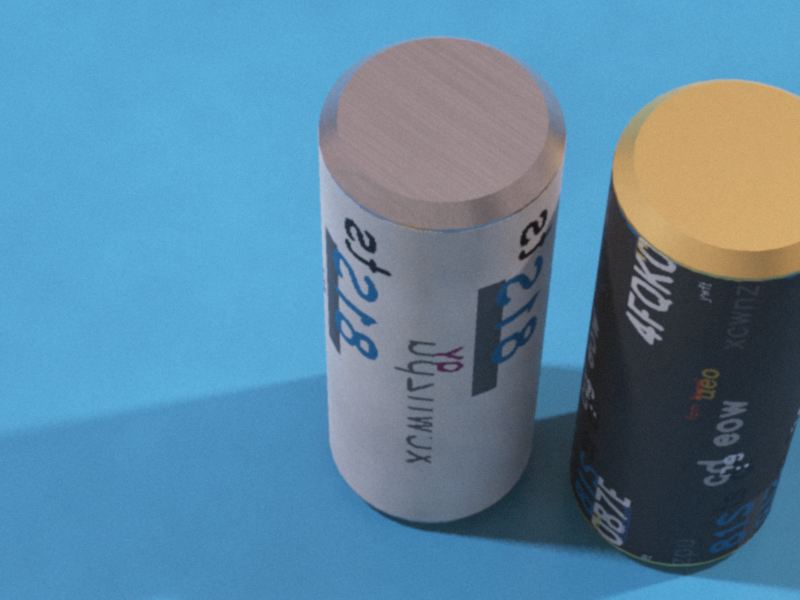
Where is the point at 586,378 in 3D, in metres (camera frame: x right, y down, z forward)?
(0.044, 0.019, 0.517)

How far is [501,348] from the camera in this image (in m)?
0.493

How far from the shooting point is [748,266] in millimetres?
442

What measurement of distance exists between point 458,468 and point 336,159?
0.107 meters

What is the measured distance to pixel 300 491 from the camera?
0.562 metres

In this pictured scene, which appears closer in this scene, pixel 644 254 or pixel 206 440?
pixel 644 254

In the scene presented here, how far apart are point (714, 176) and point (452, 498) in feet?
0.424

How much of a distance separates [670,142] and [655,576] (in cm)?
13.8

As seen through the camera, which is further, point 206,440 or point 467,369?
point 206,440

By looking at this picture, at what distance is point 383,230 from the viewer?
0.454 meters

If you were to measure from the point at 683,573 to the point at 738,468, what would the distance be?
0.051 metres

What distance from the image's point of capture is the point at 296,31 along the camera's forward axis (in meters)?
0.651

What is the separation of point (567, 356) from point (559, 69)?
0.102 meters

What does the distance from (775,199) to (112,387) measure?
20.7 centimetres

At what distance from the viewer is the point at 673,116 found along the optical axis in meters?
0.461

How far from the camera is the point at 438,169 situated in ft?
1.484

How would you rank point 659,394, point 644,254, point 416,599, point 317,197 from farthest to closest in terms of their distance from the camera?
point 317,197
point 416,599
point 659,394
point 644,254

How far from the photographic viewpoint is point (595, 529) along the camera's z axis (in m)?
0.551

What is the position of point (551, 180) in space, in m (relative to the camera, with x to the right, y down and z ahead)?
(0.032, -0.025, 0.456)

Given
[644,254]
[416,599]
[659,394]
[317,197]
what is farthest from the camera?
[317,197]

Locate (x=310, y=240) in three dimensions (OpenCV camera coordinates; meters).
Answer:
(-0.025, -0.017, 0.608)

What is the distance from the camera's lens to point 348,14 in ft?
2.150
